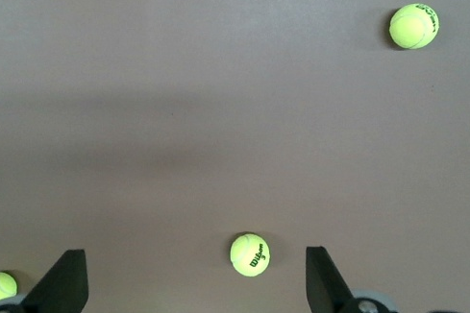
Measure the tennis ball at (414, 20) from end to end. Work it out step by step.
True span ~ 6.5 cm
Endpoints: (414, 4), (414, 48)
Span in pixels = 48 - 4 = 44 px
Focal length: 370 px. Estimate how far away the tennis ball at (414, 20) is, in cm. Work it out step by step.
Depth = focal length * true span / span in pixels = 370 * 6.5 / 44 = 54.7 cm
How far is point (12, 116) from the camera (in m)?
0.636
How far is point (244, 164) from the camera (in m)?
0.646
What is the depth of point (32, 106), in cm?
63.1
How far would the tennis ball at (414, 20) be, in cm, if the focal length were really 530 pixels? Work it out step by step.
Depth = focal length * true span / span in pixels = 530 * 6.5 / 44 = 78.3 cm
